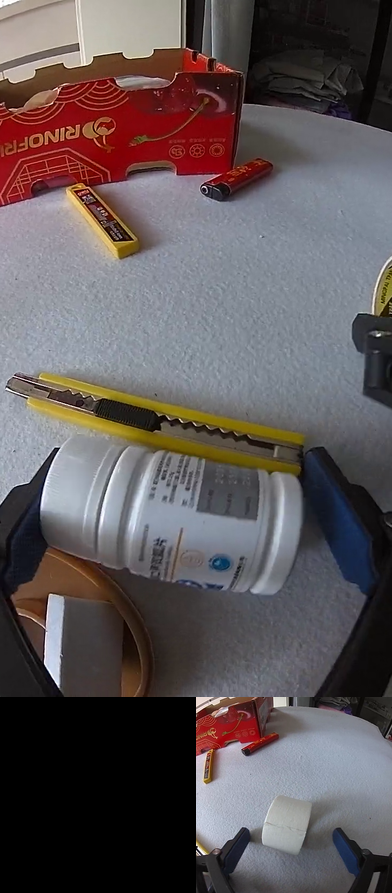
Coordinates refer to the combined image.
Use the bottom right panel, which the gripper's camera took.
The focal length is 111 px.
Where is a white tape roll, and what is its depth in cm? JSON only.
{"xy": [288, 828], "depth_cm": 7.4}
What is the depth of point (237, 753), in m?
0.180
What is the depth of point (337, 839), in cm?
9.7
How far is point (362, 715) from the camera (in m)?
0.730
